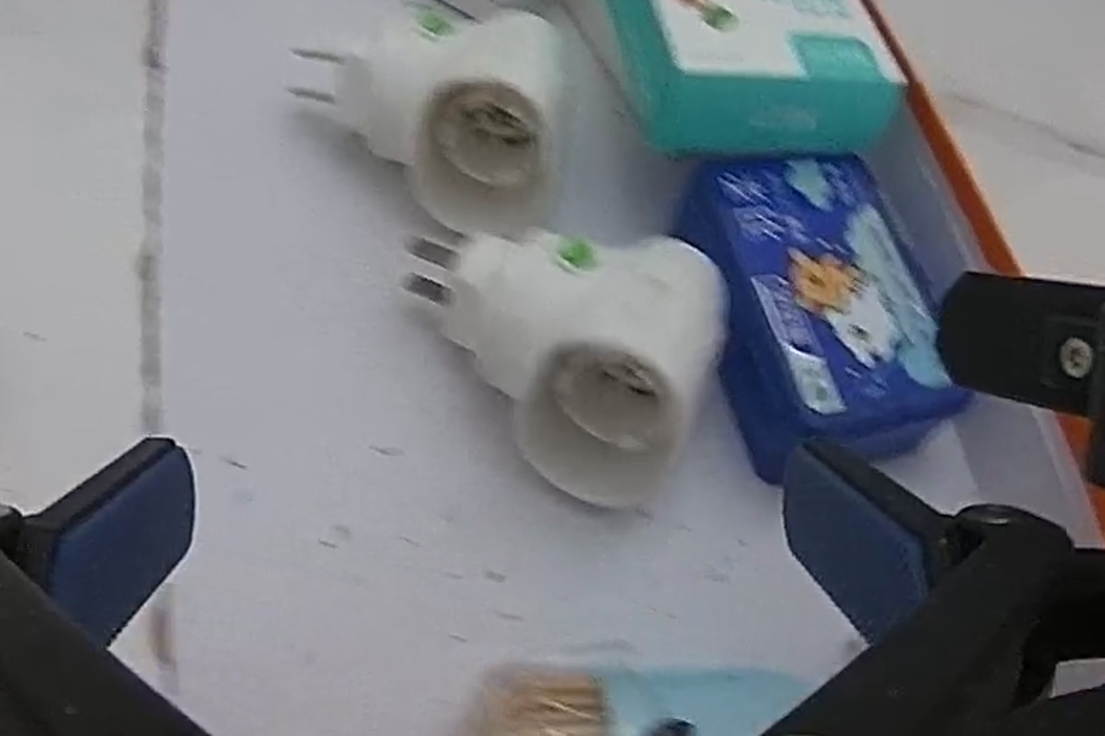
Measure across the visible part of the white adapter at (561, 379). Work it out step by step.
True span ≈ 6.0 cm
Edges: (556, 487), (568, 238)
Span in the image = √((568 − 556)² + (487 − 238)²) = 249 px
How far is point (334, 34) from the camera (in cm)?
34.2
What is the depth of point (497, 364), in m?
0.247
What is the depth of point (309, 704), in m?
0.215
